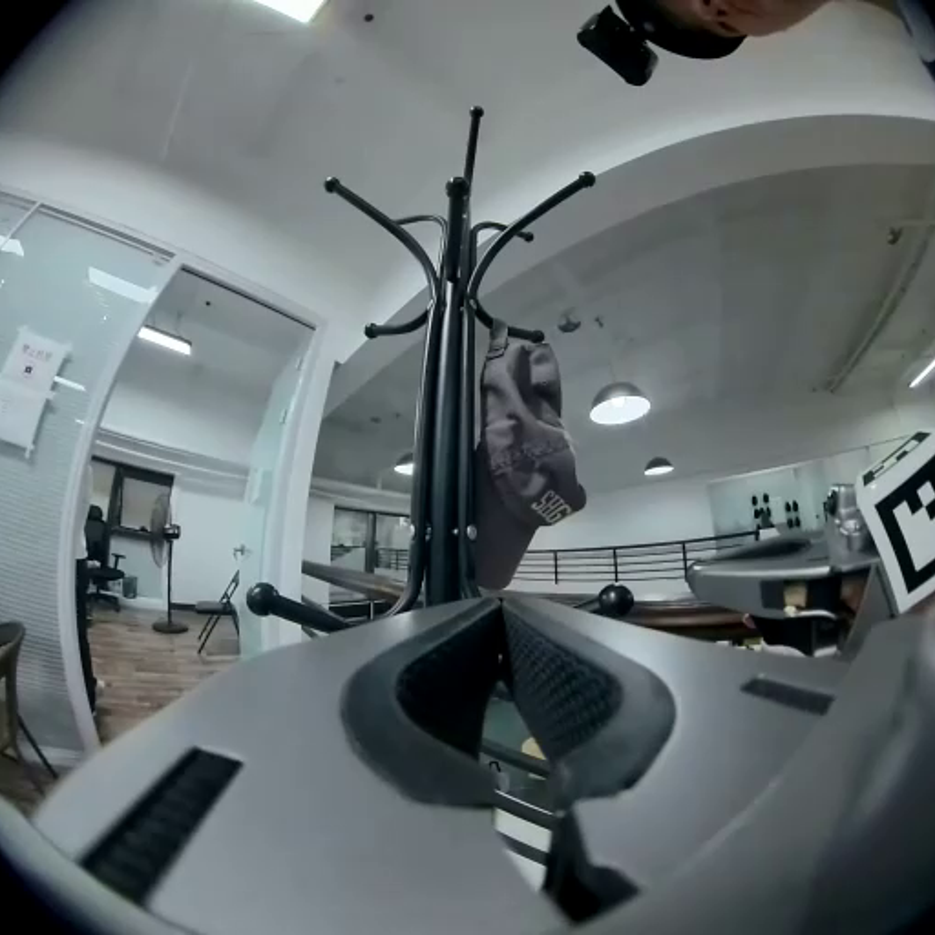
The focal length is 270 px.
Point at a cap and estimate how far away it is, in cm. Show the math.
Location: (519, 453)
Edge pixels: (479, 456), (576, 458)
Size in the image = √((576 − 479)² + (458 − 456)²) = 97 px
Actual size ≈ 8.6 cm
Depth = focal length × actual size / size in the image = 270 × 8.6 / 97 = 23.9 cm
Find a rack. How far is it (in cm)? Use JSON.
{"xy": [446, 384], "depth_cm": 24.7}
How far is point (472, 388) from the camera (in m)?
0.253
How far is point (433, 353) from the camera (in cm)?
25.7
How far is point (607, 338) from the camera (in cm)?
290.7
